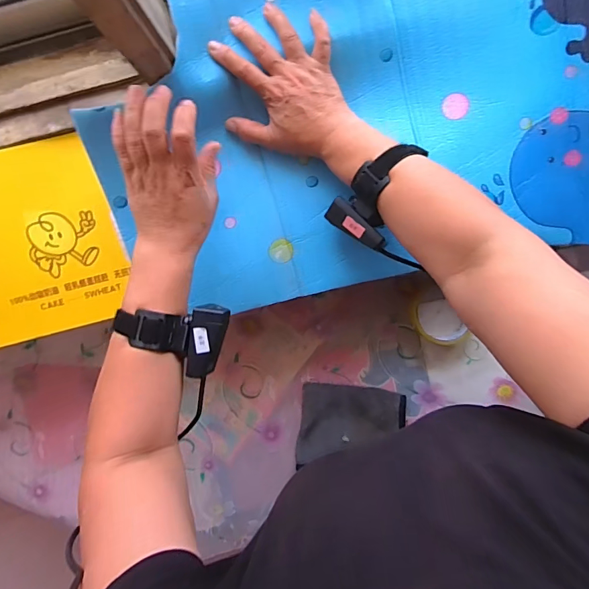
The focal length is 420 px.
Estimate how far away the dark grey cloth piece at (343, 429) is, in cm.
60.8
